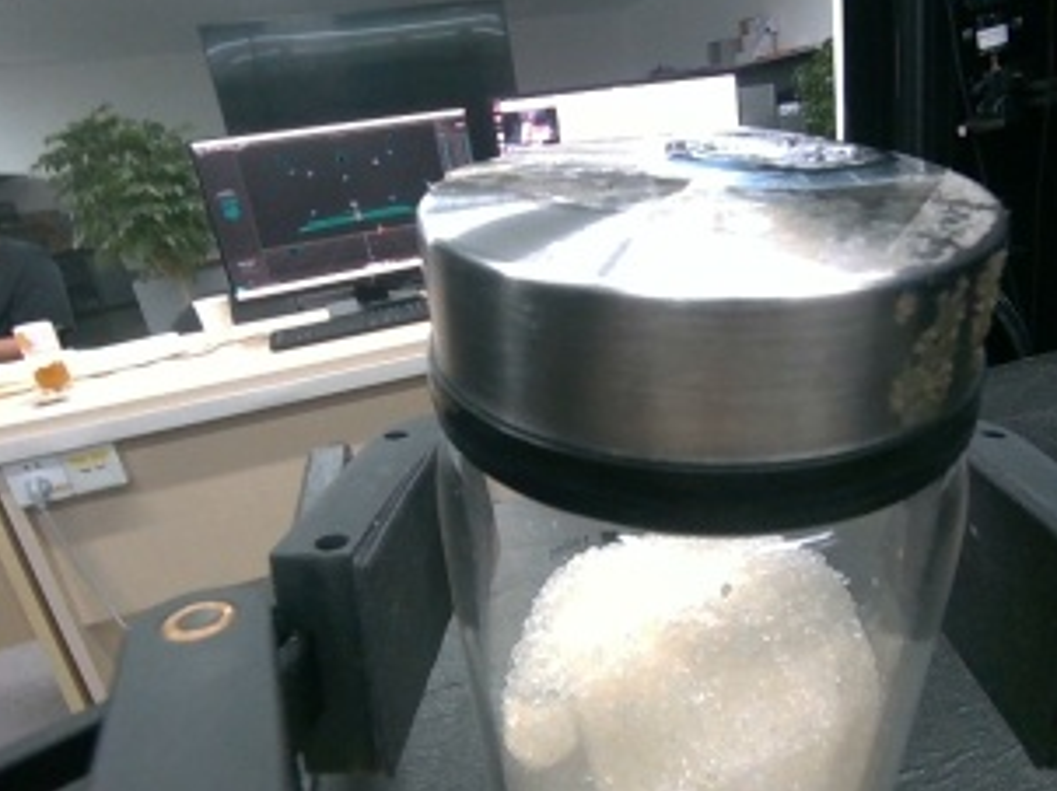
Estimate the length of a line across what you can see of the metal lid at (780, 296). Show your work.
Physical span ≈ 5.0 cm
Opposite edges: (430, 317), (996, 284)
Apparent span = sqrt((996 - 430)^2 + (317 - 284)^2) = 567 px
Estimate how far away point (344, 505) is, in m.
0.079
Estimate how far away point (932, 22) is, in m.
1.152
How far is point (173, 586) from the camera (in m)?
1.344
